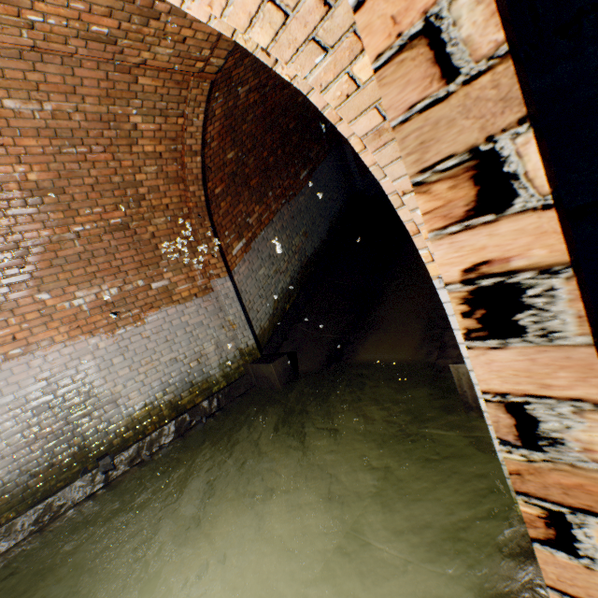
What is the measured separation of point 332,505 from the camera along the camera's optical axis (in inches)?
109

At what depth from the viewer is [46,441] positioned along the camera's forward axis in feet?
11.8

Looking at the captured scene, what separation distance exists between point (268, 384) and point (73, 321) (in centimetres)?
289

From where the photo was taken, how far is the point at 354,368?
15.1 feet

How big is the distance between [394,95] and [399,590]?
2435 millimetres

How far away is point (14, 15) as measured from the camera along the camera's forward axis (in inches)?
90.7

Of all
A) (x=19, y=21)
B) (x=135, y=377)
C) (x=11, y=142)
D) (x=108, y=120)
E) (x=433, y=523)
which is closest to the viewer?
(x=433, y=523)

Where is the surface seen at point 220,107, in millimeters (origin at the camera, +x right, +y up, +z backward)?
(-1247, 3018, -4723)

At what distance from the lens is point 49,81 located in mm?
2967

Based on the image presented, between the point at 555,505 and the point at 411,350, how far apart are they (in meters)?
3.71

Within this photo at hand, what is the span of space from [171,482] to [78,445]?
4.18 ft

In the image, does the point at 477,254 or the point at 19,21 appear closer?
the point at 477,254

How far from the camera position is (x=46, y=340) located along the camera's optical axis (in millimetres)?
3740

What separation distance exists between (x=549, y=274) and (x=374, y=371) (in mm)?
4044

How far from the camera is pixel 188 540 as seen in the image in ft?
9.89

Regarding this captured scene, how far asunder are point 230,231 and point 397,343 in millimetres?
3567

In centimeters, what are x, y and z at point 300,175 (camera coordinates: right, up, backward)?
(3, 294, -710)

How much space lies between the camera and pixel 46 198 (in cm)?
359

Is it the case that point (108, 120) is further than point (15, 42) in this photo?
Yes

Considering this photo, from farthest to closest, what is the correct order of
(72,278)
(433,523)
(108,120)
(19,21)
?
(72,278), (108,120), (19,21), (433,523)

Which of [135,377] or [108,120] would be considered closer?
[108,120]

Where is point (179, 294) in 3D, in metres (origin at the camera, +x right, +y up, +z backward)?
(-1.94, 0.07, -4.87)

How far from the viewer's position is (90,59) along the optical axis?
9.80 ft
